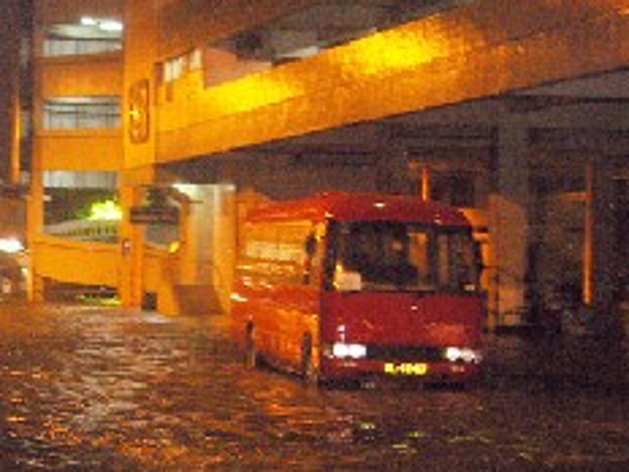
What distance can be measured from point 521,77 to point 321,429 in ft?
55.0

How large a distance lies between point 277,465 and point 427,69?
2402 cm

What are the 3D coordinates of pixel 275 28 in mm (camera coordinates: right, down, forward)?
(-1089, -5654, 53775)

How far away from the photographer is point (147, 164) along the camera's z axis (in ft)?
220

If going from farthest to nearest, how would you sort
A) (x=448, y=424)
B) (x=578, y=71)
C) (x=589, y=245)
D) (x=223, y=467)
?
(x=589, y=245)
(x=578, y=71)
(x=448, y=424)
(x=223, y=467)

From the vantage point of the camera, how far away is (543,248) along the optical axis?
2987 inches

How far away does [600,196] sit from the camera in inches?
2392

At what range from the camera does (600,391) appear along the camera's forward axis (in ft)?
99.5

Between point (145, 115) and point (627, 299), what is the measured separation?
2323 cm

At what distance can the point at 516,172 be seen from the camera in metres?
50.5

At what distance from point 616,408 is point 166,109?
38898 millimetres

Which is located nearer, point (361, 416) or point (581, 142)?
point (361, 416)

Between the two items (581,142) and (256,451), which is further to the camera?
(581,142)

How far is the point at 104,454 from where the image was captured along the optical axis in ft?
64.4

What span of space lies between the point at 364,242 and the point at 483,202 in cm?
3588

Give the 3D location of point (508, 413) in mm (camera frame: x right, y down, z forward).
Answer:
(2571, 2364, 26102)

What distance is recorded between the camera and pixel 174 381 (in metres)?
31.0

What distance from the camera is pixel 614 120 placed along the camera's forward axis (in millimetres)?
49869

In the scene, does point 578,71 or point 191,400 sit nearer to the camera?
point 191,400

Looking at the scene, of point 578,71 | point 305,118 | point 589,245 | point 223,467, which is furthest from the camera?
point 589,245

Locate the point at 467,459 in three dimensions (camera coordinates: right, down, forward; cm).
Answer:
(157, 229, 2006)

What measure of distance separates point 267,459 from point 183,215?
49.0 metres

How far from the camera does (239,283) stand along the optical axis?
3758 centimetres
